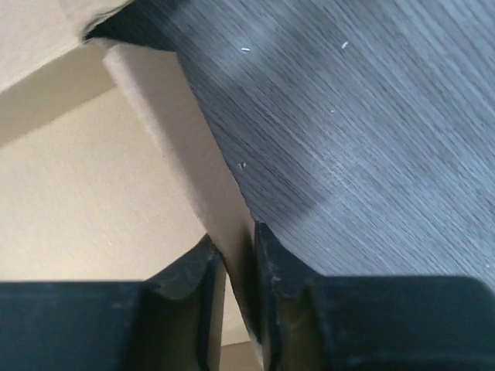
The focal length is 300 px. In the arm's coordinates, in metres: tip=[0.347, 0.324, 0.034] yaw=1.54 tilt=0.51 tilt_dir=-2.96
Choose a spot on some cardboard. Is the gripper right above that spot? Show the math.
Cardboard: at (116, 177)
Going straight down, the gripper lands at: (238, 225)
Gap right in the picture ≈ -0.072 m
Gap up in the picture ≈ 0.016 m
Picture right, in the arm's axes = (cos(yaw), sin(yaw)) = (cos(1.54), sin(1.54)) = (0.031, 1.000)
Picture up, in the arm's axes = (-sin(yaw), cos(yaw)) = (-1.000, 0.031)
Move = gap right × picture right + gap up × picture up = -0.072 × (0.031, 1.000) + 0.016 × (-1.000, 0.031) = (-0.018, -0.072) m
Goal = tip + move = (0.347, 0.324) + (-0.018, -0.072) = (0.329, 0.252) m
Length of the move = √((-0.018)² + (-0.072)²) = 0.074 m
Lined up (within 0.02 m)? 0.074 ≥ 0.02, so no
